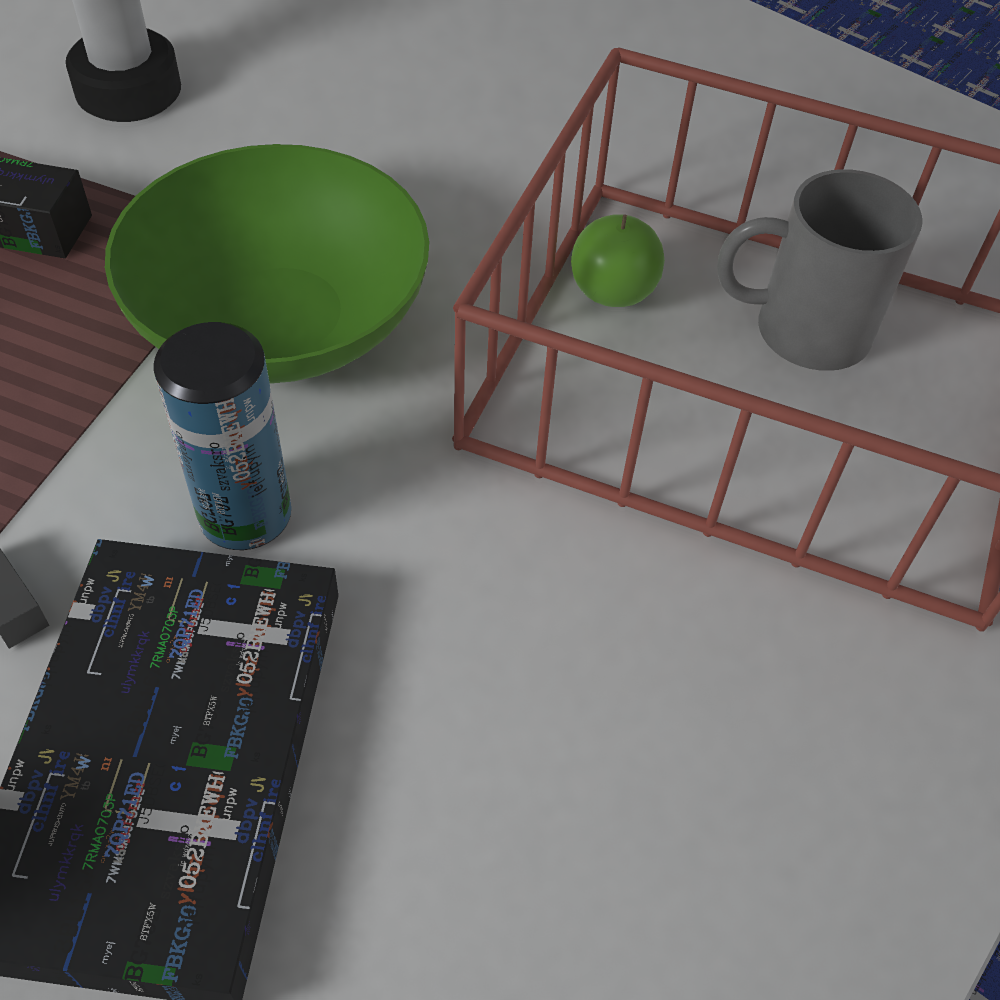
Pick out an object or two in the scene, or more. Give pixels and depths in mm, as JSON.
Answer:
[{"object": "bowl", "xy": [272, 254], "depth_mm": 795}]

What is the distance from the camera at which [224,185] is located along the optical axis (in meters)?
0.78

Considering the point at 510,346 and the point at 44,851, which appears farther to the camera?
the point at 510,346

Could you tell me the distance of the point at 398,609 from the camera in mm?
645

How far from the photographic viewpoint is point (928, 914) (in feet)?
1.83

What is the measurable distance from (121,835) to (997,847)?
0.42 m

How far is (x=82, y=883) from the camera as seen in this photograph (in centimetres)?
52.2

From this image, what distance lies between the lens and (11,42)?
0.94 m

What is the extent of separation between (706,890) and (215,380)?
1.104 ft

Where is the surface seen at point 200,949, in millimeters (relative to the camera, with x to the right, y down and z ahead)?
(-129, 193, 508)

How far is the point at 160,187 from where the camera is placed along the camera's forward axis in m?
0.76

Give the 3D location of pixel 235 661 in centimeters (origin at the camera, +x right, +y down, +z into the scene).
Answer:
(-13.2, 8.1, 59.0)

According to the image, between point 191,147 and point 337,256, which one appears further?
point 191,147

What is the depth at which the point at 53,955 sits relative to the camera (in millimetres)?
504

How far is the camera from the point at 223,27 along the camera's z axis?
96.2 cm

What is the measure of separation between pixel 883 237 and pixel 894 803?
1.170 ft

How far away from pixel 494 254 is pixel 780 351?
0.23 m

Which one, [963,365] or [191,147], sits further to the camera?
[191,147]
